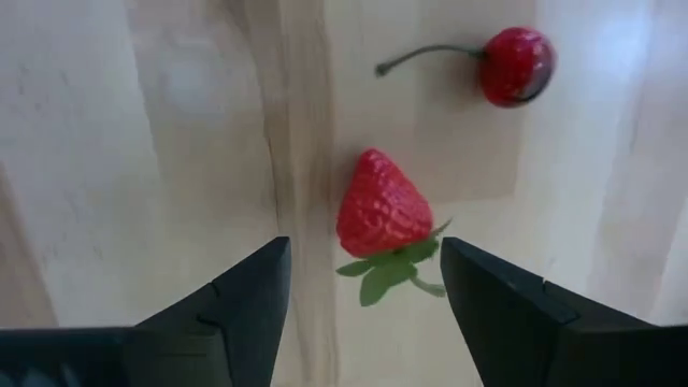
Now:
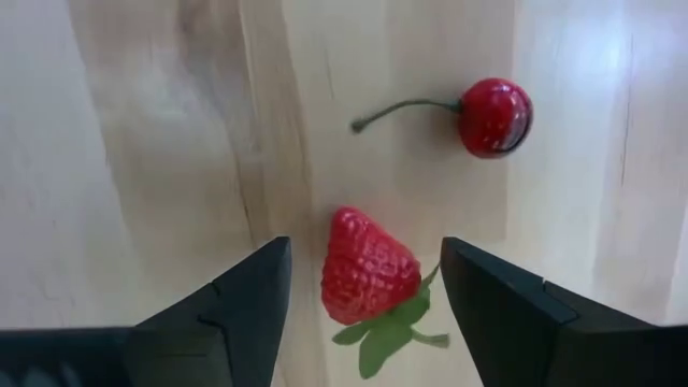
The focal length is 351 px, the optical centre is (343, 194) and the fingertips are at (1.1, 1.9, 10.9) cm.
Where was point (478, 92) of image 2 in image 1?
[502, 40]
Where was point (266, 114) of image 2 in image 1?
[294, 48]
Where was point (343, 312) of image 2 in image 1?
[357, 243]
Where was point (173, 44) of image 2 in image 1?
out of view
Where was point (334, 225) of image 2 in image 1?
[360, 162]
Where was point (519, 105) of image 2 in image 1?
[543, 55]
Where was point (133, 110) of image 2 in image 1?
[167, 35]
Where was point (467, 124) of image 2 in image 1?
[488, 71]
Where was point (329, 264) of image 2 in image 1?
[350, 199]
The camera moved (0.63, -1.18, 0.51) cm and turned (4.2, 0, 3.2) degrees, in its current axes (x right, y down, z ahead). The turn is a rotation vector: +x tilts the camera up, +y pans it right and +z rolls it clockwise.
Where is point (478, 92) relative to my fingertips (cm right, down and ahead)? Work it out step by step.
Same point in image 1: (502, 40)
Lens distortion: small
Without the rotation = (502, 40) rotated by (-4.2, 0, -3.2) degrees = (489, 62)
Shift in y = 62 - 92 = -30 px
Pixels from centre = 62 - 194 = -132 px
Depth = (focal length * move down - pixels from centre * move ahead) / shift = (351 * (-1.18) - (-132) * 0.51) / (-30) = (-414.18 - (-67.32)) / (-30) = -346.86 / (-30) = 11.6 cm
Right of the camera = (x - centre x) * depth / focal length = (478 - 343) * 11.6 / 351 = 4.5 cm
Down from the camera = (y - centre y) * depth / focal length = (92 - 194) * 11.6 / 351 = -3.4 cm
From the fingertips = (right, down, depth) - fingertips = (4.5, -3.4, 11.6) - (1.1, 1.9, 10.9) = (3.4, -5.3, 0.7) cm
Would the fingertips close on that exact spot? no
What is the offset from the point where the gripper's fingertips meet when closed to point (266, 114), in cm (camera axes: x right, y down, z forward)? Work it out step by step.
Same point in image 1: (294, 48)
Lens distortion: small
Without the rotation = (294, 48) rotated by (-4.2, 0, -3.2) degrees = (288, 80)
Shift in y = 80 - 114 = -34 px
Pixels from centre = 80 - 194 = -114 px
Depth = (focal length * move down - pixels from centre * move ahead) / shift = (351 * (-1.18) - (-114) * 0.51) / (-34) = (-414.18 - (-58.14)) / (-34) = -356.04 / (-34) = 10.5 cm
Right of the camera = (x - centre x) * depth / focal length = (266 - 343) * 10.5 / 351 = -2.3 cm
Down from the camera = (y - centre y) * depth / focal length = (114 - 194) * 10.5 / 351 = -2.4 cm
From the fingertips = (right, down, depth) - fingertips = (-2.3, -2.4, 10.5) - (1.1, 1.9, 10.9) = (-3.4, -4.3, -0.4) cm
Would the fingertips close on that exact spot? no
